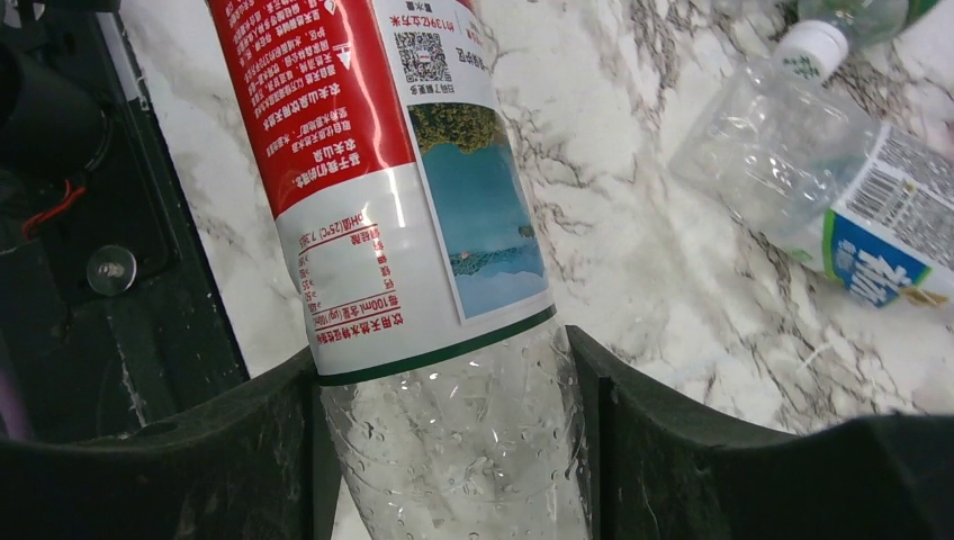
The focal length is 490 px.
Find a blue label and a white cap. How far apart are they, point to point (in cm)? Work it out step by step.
Blue label: pixel (875, 270), depth ≈ 22.5 cm
White cap: pixel (812, 47), depth ≈ 23.9 cm
Difference in the image plane ≈ 11.3 cm
Depth difference = 23.9 - 22.5 = 1.4 cm
Total distance = √(difference in the image plane² + depth difference²) = √(11.3² + 1.4²) = 11.4 cm
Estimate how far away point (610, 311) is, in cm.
27.7
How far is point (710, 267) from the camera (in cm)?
27.7
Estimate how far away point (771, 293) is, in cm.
27.4
